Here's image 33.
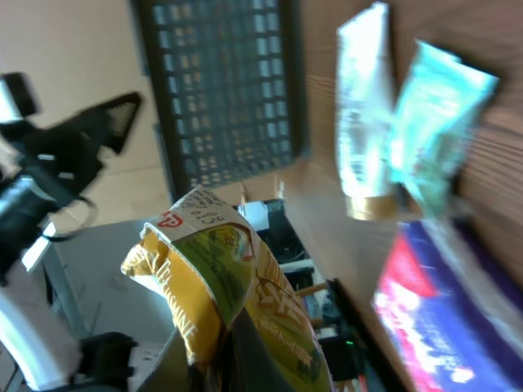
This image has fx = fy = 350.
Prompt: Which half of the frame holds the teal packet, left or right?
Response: Right.

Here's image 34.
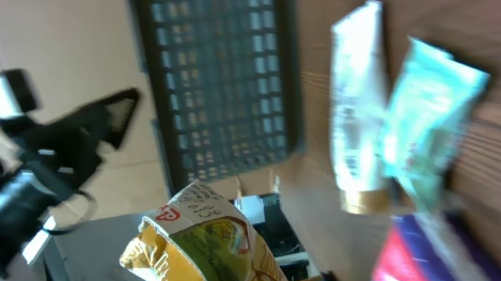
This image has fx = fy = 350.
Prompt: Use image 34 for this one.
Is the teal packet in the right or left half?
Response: Right.

